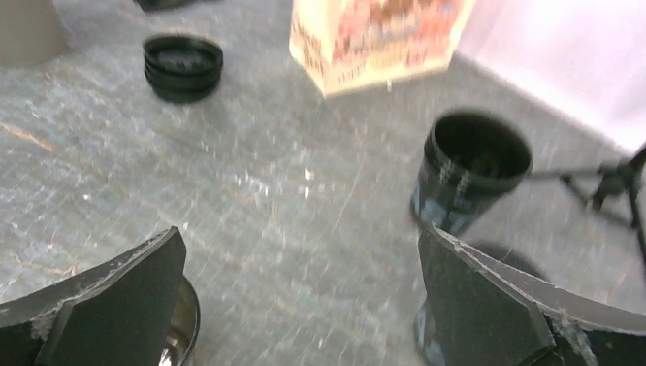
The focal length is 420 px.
- Which is closer to the camera if you compare the spot at (450, 155) and the spot at (450, 290)?
(A) the spot at (450, 290) (B) the spot at (450, 155)
- A
- Depth reading at the spot at (23, 300)?
(A) 8.2 cm (B) 15.2 cm
- A
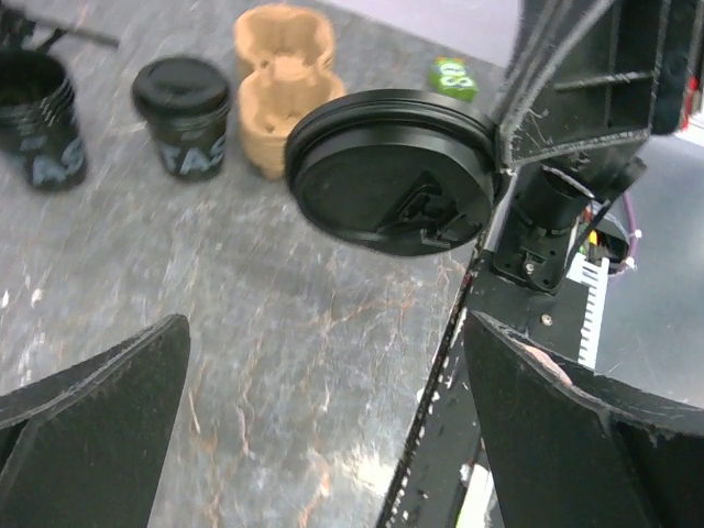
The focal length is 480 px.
- Which is closer to the camera if you compare the spot at (22, 384) and the spot at (484, 193)?
(A) the spot at (484, 193) (B) the spot at (22, 384)
- A
- Depth reading at the spot at (18, 242)?
(A) 20.6 cm (B) 41.5 cm (C) 29.2 cm (D) 59.0 cm
- B
